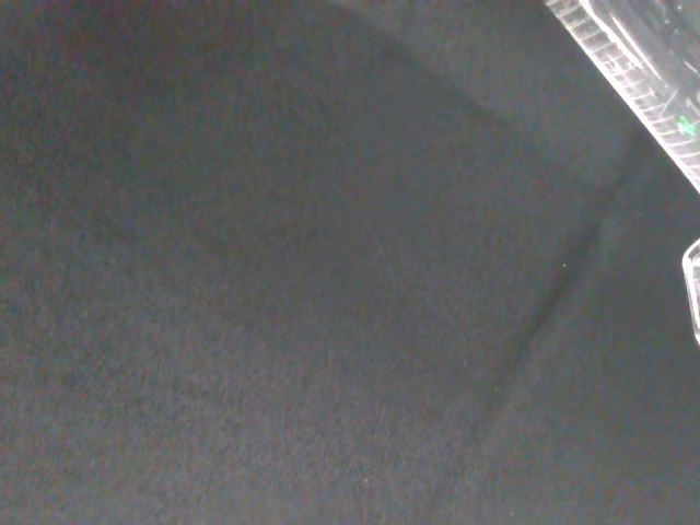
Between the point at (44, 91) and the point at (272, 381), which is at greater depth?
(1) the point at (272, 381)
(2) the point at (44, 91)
1

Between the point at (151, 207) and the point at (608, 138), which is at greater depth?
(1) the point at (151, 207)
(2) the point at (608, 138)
2

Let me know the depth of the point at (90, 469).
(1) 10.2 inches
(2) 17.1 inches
1

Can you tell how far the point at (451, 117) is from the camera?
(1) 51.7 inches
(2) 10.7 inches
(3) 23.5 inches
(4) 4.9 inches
2

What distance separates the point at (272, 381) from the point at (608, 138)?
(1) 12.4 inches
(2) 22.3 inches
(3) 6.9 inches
3

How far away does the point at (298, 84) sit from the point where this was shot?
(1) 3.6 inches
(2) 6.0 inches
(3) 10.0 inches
3

